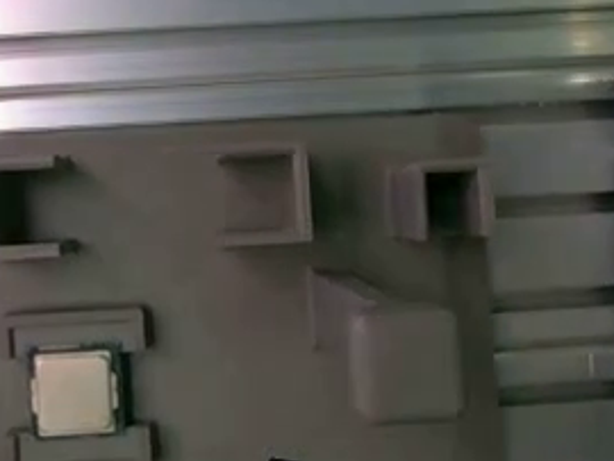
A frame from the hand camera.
The range from the camera to the spot at pixel column 480, row 53 is 39.1 cm.
Straight-line distance, the spot at pixel column 480, row 53 to the spot at pixel column 442, row 357: 18.9 cm.
The estimated depth of the spot at pixel column 405, row 112 from the camera is 38.9 cm.
